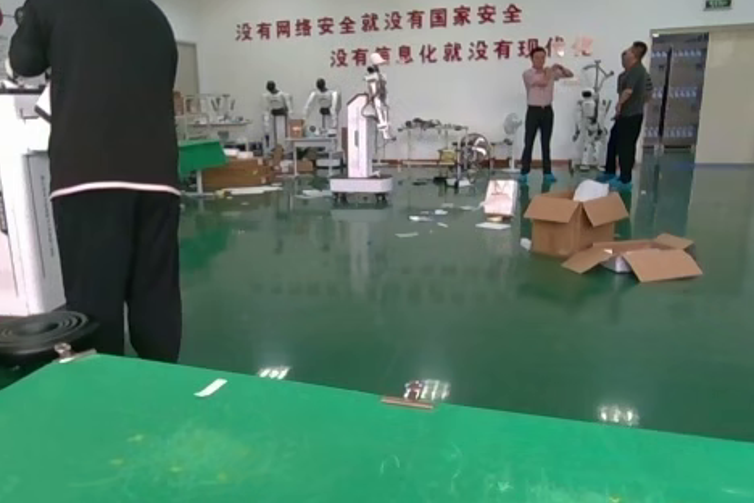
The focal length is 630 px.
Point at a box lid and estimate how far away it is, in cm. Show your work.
Location: (653, 265)
Endpoints: (630, 265), (696, 265)
Size in pixels = 696 - 630 = 66 px
Actual size ~ 35.0 cm
Depth = focal length * actual size / size in pixels = 630 * 35.0 / 66 = 334.1 cm
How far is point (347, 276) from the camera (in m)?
3.741
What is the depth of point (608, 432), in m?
0.782
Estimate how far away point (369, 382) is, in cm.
239.3
